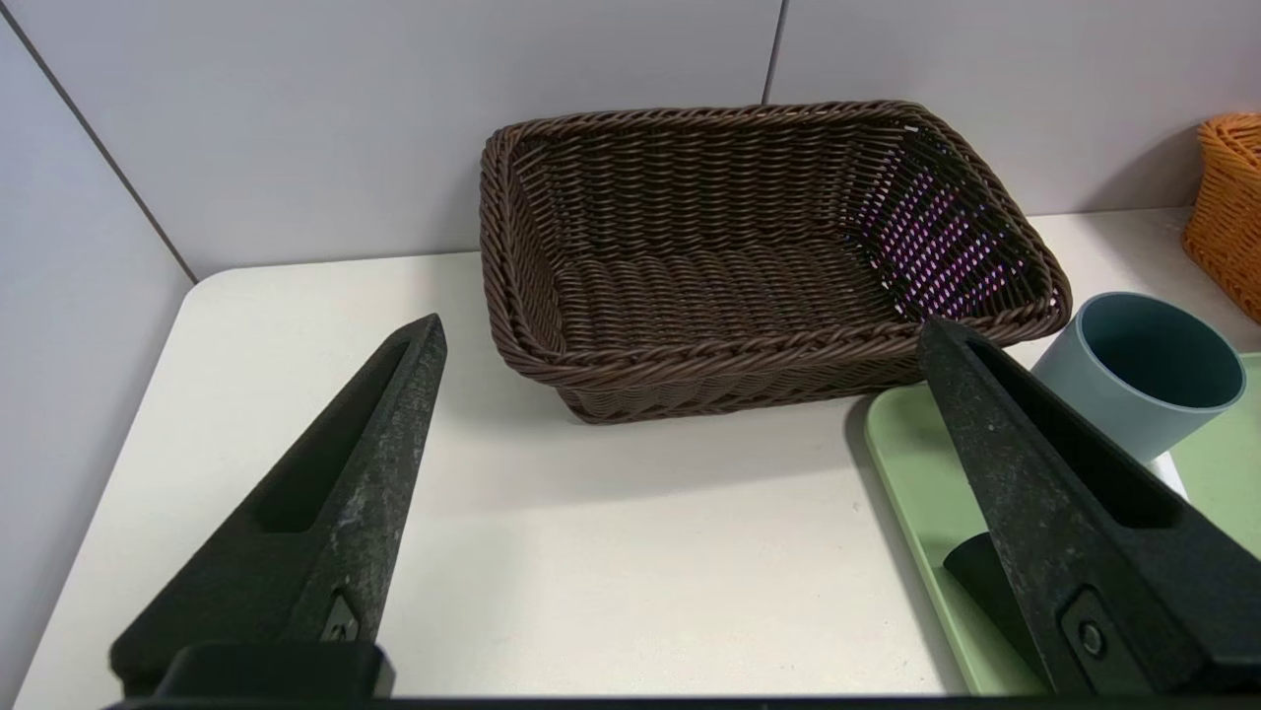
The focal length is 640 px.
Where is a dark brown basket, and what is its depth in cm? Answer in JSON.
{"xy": [758, 366], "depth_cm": 28.8}
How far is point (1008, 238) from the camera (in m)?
0.35
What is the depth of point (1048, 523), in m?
0.08
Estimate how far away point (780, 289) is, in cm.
43.8
